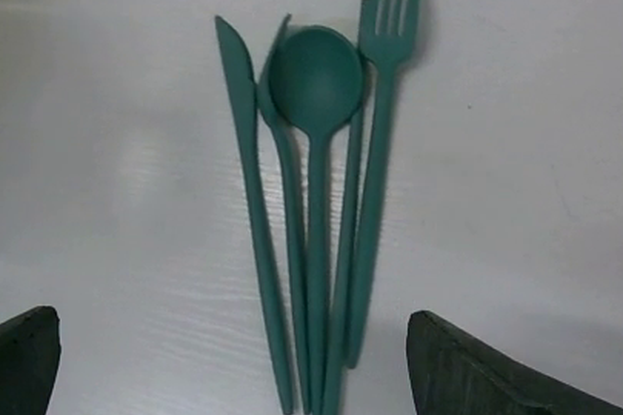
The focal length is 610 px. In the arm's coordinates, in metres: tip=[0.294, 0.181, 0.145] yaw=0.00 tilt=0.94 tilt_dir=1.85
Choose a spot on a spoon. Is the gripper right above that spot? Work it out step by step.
Spoon: at (317, 66)
Where the gripper would land: (341, 295)
Error right in the image ≈ -0.008 m
Error up in the image ≈ 0.099 m
Image right, in the arm's axes = (cos(yaw), sin(yaw)) = (cos(0.00), sin(0.00)) = (1.000, 0.000)
Image up, in the arm's axes = (-sin(yaw), cos(yaw)) = (0.000, 1.000)
Move = error right · image right + error up · image up = -0.008 · (1.000, 0.000) + 0.099 · (0.000, 1.000) = (-0.008, 0.099) m
Goal = tip + move = (0.294, 0.181) + (-0.008, 0.099) = (0.286, 0.280) m
Distance to move = √((-0.008)² + 0.099²) = 0.099 m
Lined up (within 0.02 m)? 0.099 ≥ 0.02, so no
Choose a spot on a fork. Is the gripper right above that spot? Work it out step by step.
Fork: at (388, 34)
Where the gripper would land: (341, 295)
Error right in the image ≈ 0.022 m
Error up in the image ≈ 0.111 m
Image right, in the arm's axes = (cos(yaw), sin(yaw)) = (cos(0.00), sin(0.00)) = (1.000, 0.000)
Image up, in the arm's axes = (-sin(yaw), cos(yaw)) = (0.000, 1.000)
Move = error right · image right + error up · image up = 0.022 · (1.000, 0.000) + 0.111 · (0.000, 1.000) = (0.022, 0.111) m
Goal = tip + move = (0.294, 0.181) + (0.022, 0.111) = (0.316, 0.292) m
Distance to move = √(0.022² + 0.111²) = 0.113 m
Lined up (within 0.02 m)? 0.113 ≥ 0.02, so no
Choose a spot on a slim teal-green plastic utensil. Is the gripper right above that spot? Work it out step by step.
Slim teal-green plastic utensil: at (234, 54)
Where the gripper would land: (341, 295)
Error right in the image ≈ -0.051 m
Error up in the image ≈ 0.112 m
Image right, in the arm's axes = (cos(yaw), sin(yaw)) = (cos(0.00), sin(0.00)) = (1.000, 0.000)
Image up, in the arm's axes = (-sin(yaw), cos(yaw)) = (0.000, 1.000)
Move = error right · image right + error up · image up = -0.051 · (1.000, 0.000) + 0.112 · (0.000, 1.000) = (-0.051, 0.112) m
Goal = tip + move = (0.294, 0.181) + (-0.051, 0.112) = (0.243, 0.293) m
Distance to move = √((-0.051)² + 0.112²) = 0.123 m
Lined up (within 0.02 m)? 0.123 ≥ 0.02, so no
